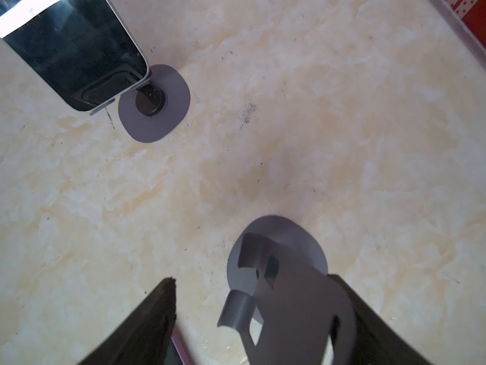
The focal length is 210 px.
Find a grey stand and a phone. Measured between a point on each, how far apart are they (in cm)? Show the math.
Grey stand: at (153, 108), depth ≈ 22.6 cm
Phone: at (69, 35), depth ≈ 14.5 cm
Offset across the image ≈ 3.2 cm
Depth offset = 22.6 - 14.5 = 8.1 cm
Distance = sqrt(offset across the image^2 + depth offset^2) = sqrt(3.2^2 + 8.1^2) = 8.7 cm
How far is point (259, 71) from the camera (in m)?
0.220
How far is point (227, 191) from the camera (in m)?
0.203
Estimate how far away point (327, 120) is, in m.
0.199
